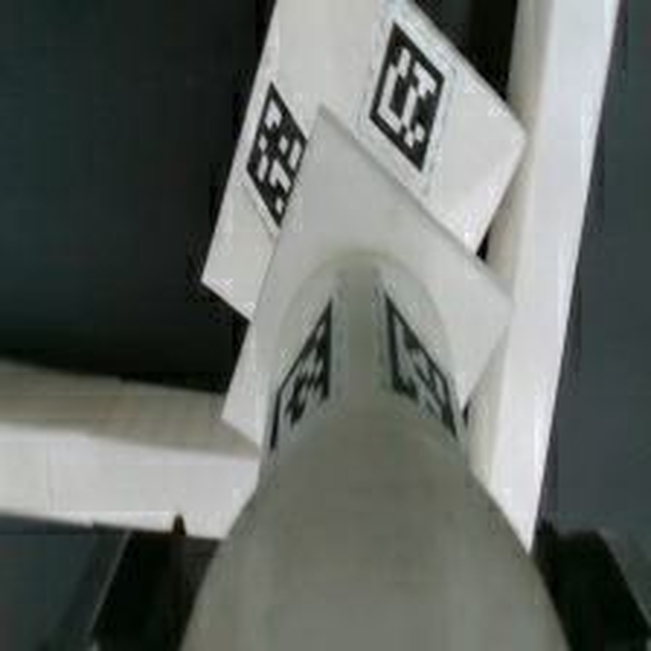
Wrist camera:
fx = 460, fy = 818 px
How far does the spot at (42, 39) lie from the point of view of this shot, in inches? 6.8
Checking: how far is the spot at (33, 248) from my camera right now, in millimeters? 186
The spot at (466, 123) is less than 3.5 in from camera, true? no
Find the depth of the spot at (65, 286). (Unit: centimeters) 18.9
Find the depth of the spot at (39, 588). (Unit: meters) 0.213
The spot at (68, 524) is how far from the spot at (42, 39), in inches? 4.6
